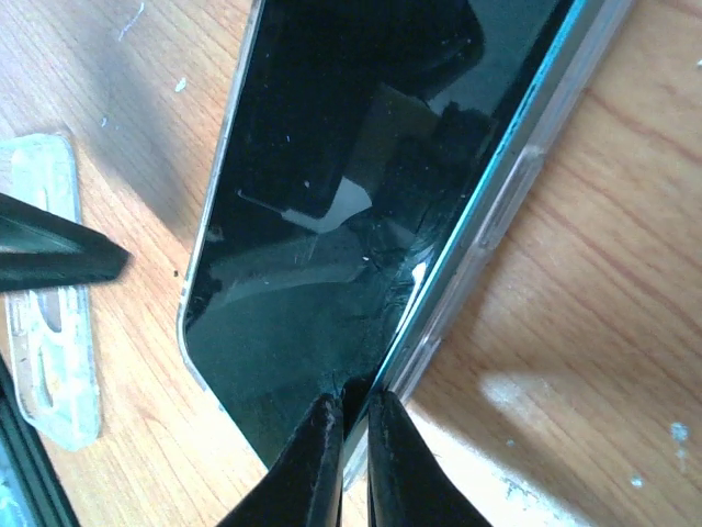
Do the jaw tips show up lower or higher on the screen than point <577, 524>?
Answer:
Higher.
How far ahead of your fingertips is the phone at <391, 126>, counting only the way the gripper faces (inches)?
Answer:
Around 0.7 inches.
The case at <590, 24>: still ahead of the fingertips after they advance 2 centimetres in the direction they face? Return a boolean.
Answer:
False
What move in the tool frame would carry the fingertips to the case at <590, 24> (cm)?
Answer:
Right: 3.7 centimetres; up: 7.5 centimetres; forward: 0.9 centimetres.
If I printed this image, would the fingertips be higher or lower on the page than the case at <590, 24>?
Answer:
Lower.
